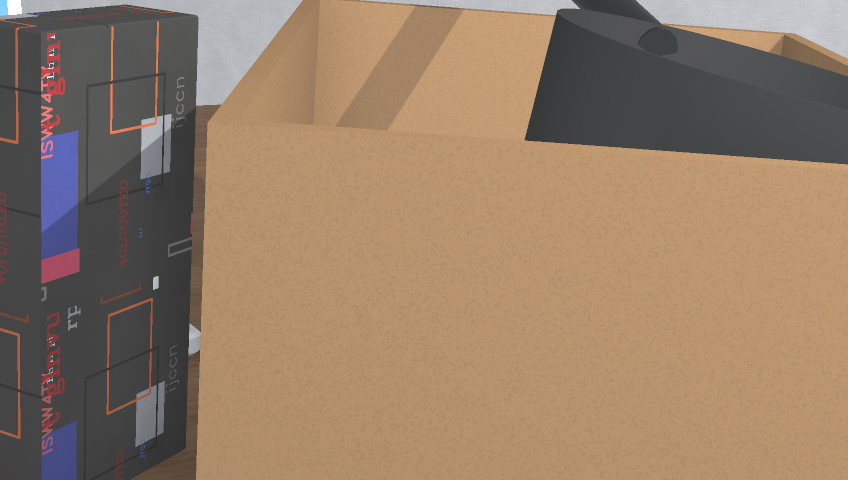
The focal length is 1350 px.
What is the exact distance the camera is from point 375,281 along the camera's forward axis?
1.475 feet

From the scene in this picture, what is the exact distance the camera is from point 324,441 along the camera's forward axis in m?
0.465

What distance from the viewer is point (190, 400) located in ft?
2.109

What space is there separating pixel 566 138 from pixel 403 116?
327 mm

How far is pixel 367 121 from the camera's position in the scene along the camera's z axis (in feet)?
2.727

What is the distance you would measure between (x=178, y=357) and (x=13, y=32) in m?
0.165

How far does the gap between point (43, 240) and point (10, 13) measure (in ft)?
1.444

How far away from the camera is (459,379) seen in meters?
0.459

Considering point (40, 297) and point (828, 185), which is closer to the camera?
point (828, 185)

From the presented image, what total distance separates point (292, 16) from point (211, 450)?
31.6 centimetres

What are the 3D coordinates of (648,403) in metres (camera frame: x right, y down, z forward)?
(0.077, 0.056, 0.462)

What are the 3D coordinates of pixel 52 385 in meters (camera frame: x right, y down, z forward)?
(-0.139, 0.054, 0.504)

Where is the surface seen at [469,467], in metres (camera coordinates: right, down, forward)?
(0.016, 0.079, 0.468)

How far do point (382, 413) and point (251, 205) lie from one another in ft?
0.279

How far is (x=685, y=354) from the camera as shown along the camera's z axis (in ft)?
1.500

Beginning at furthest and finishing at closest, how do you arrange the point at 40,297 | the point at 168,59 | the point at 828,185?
the point at 168,59, the point at 40,297, the point at 828,185

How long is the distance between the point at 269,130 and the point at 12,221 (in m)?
0.116

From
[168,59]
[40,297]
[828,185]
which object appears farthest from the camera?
[168,59]

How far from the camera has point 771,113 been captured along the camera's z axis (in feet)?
1.528

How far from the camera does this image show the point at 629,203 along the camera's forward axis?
17.42 inches

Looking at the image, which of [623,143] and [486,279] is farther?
[623,143]

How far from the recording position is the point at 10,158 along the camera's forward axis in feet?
1.580

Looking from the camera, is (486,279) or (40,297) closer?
(486,279)
